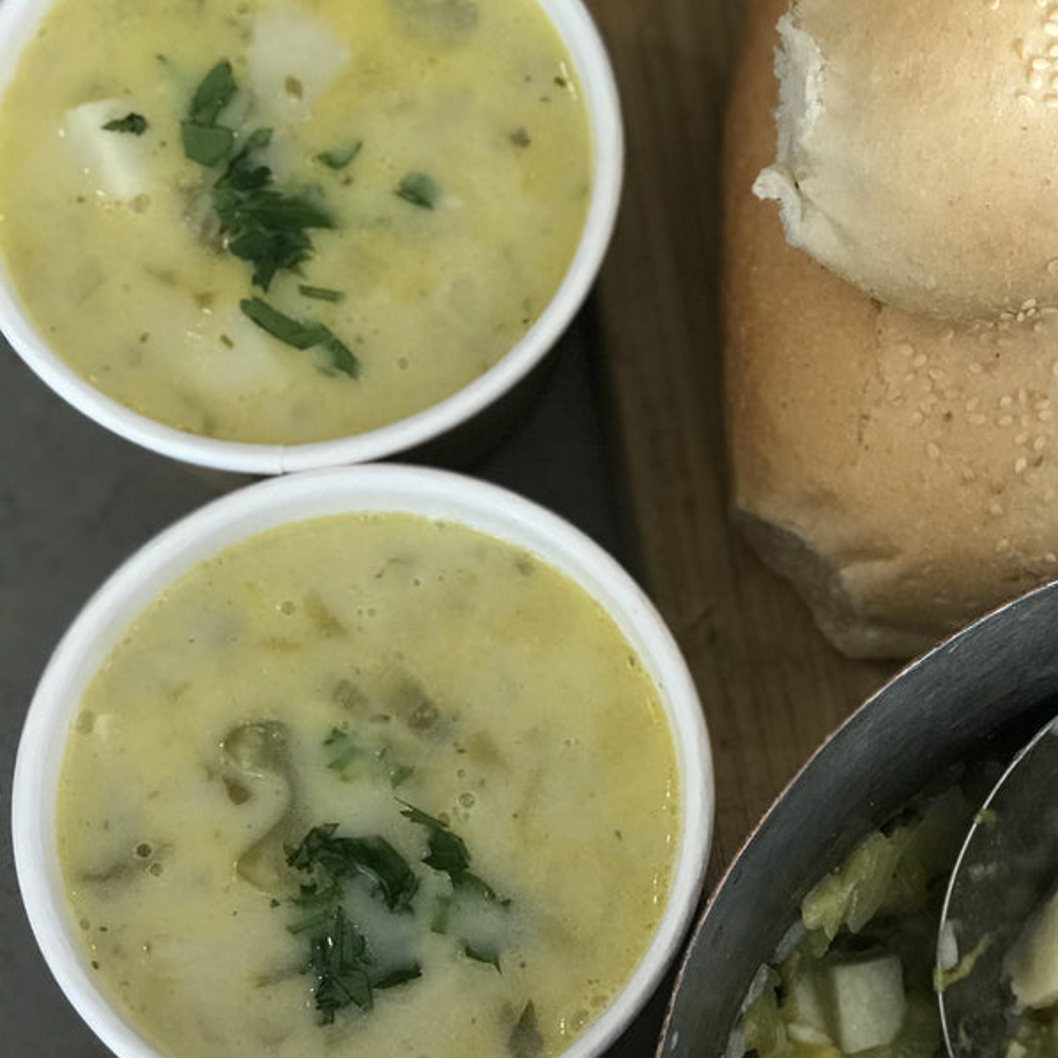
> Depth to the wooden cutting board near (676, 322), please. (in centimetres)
about 60.1 centimetres
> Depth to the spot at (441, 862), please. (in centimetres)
about 52.7 centimetres
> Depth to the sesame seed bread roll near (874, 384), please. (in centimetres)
about 55.0 centimetres
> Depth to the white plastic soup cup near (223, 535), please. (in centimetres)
about 53.7 centimetres
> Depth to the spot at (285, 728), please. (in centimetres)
about 53.2 centimetres
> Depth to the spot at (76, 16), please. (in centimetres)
about 56.3 centimetres
